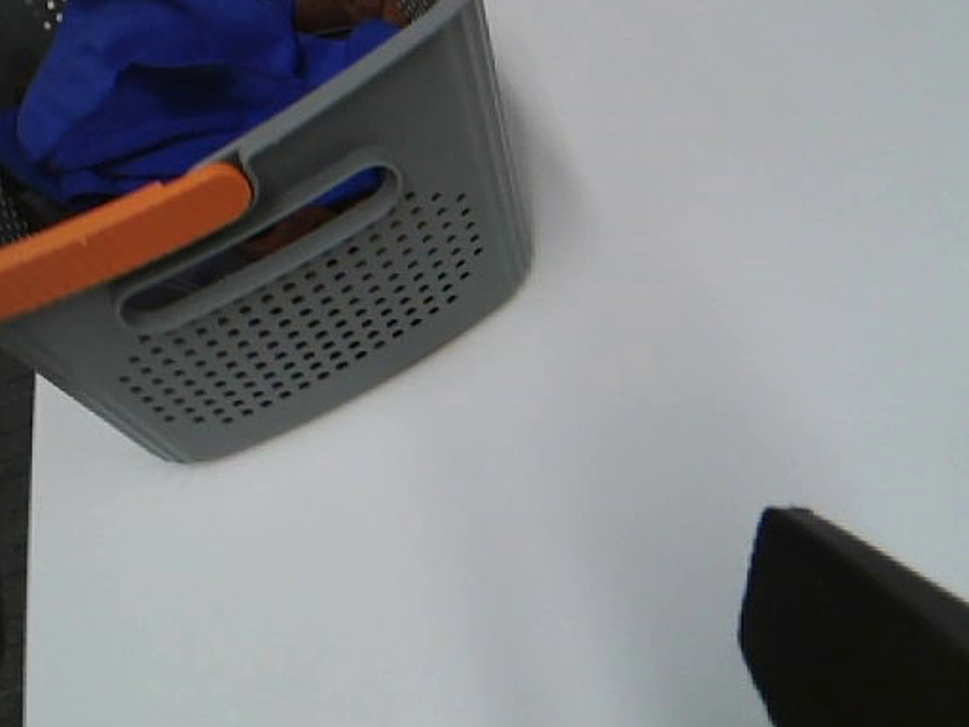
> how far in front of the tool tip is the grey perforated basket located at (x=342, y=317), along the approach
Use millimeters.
292
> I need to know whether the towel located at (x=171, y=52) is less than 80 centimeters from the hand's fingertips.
Yes.
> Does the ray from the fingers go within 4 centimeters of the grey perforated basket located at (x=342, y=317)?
No.
